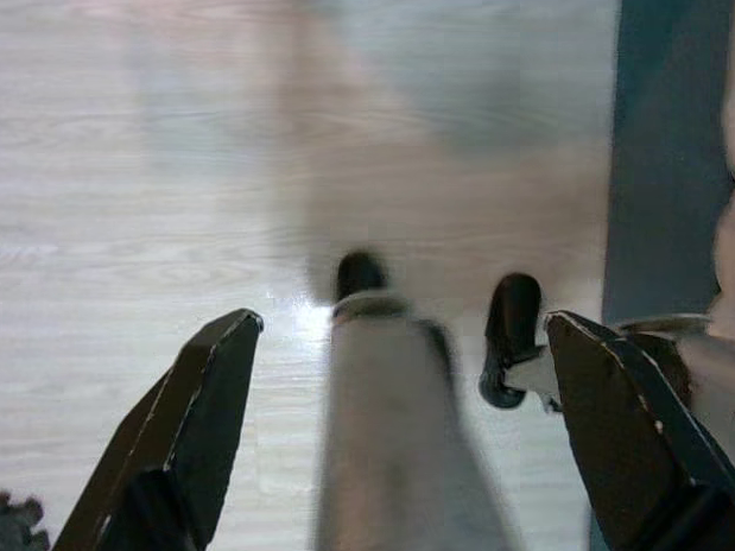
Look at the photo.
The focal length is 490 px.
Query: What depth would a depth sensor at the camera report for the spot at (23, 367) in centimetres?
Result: 65.2 cm
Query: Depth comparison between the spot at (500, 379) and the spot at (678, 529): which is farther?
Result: The spot at (500, 379)
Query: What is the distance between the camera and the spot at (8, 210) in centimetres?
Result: 62.1 cm
